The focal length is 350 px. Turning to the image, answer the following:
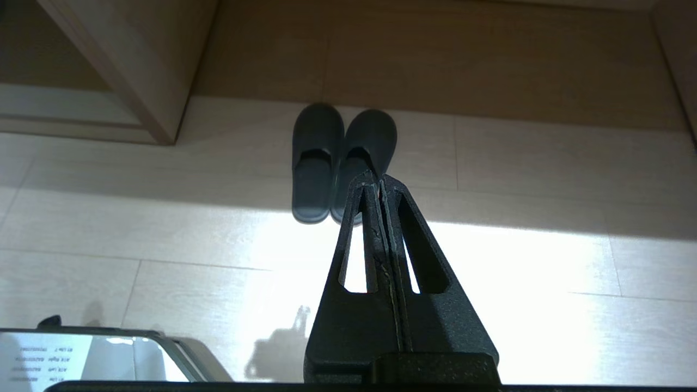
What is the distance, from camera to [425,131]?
786 millimetres

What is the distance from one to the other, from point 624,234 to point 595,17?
0.61m

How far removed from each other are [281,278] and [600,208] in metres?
0.67

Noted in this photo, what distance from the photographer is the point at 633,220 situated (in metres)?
0.72

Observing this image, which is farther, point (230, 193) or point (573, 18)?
point (573, 18)

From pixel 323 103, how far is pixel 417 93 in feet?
0.73

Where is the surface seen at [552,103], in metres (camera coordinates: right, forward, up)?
(0.478, 0.822, 0.218)

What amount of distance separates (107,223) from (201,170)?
0.678ft

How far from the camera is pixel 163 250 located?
67.1 cm

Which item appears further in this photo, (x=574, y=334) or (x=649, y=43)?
(x=649, y=43)

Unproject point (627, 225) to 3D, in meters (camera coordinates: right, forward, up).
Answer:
(0.569, 0.712, -0.061)

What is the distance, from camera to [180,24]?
728 mm

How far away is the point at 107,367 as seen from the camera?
374 mm

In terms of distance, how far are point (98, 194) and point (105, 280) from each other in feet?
0.60

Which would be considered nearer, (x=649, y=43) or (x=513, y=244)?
(x=513, y=244)

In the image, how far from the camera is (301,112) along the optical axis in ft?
2.57

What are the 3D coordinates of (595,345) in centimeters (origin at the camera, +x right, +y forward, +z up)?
(44.3, 62.5, -26.9)

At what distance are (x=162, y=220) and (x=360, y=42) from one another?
617 millimetres

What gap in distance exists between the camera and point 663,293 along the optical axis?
0.66 meters

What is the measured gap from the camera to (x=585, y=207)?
0.72m

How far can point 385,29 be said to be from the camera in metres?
0.90
